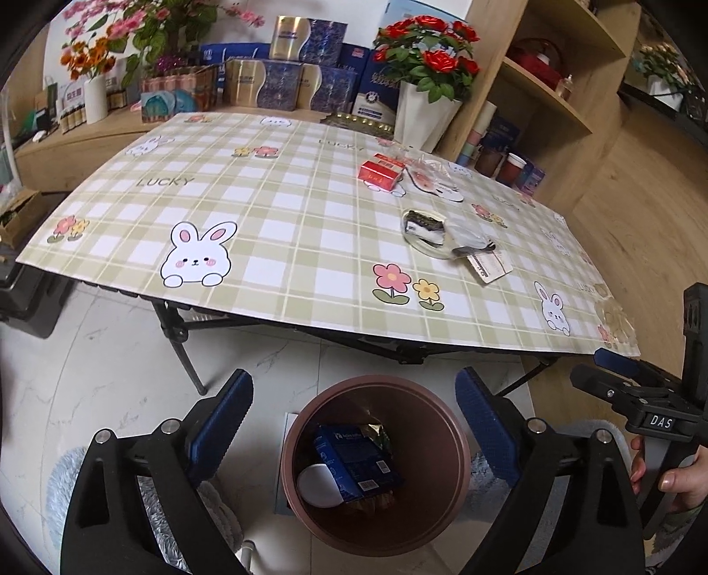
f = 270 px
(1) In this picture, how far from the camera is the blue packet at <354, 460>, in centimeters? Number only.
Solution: 39.5
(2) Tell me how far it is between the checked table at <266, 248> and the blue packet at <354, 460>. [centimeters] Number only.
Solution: 36.2
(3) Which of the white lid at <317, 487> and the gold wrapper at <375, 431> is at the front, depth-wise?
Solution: white lid
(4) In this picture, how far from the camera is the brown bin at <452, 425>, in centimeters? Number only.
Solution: 35.3
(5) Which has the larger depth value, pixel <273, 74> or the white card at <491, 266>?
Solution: pixel <273, 74>
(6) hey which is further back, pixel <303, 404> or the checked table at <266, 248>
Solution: pixel <303, 404>
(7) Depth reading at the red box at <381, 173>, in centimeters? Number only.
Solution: 39.0
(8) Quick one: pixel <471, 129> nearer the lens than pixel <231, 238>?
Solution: no
